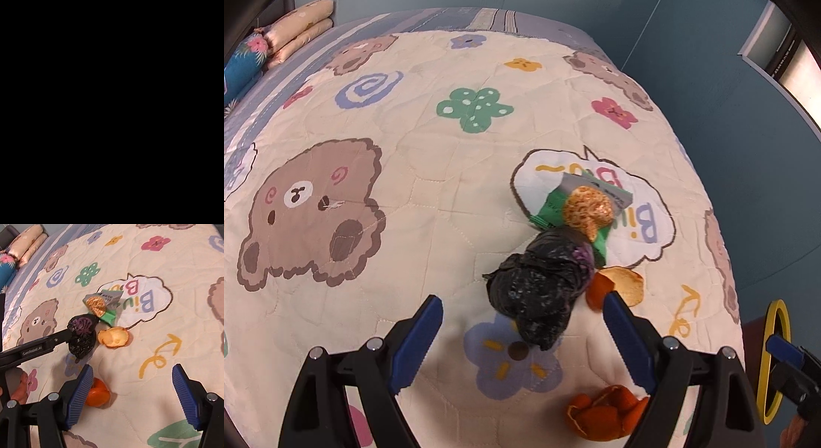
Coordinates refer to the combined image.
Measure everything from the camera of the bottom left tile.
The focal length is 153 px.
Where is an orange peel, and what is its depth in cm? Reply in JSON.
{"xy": [114, 337], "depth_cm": 27.7}
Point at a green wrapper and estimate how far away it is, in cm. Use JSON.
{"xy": [110, 316], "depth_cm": 30.1}
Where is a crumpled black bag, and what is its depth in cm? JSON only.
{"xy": [82, 337], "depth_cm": 27.9}
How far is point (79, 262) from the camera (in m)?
0.507
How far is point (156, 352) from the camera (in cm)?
24.0
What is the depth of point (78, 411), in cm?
8.2
